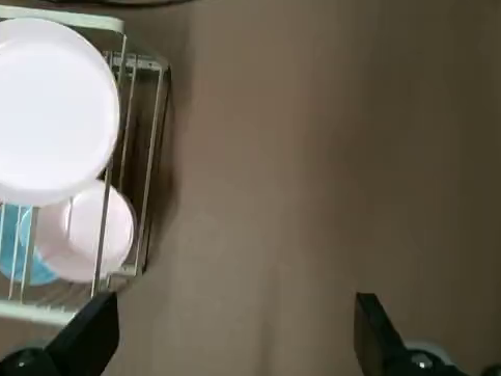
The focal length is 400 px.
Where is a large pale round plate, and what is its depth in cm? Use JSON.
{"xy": [28, 103], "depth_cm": 40.7}
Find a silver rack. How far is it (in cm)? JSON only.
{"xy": [7, 300], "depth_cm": 42.7}
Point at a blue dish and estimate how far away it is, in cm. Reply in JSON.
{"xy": [40, 276], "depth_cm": 51.8}
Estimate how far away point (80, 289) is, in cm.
50.9
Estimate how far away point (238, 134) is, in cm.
57.4
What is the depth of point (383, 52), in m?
0.56
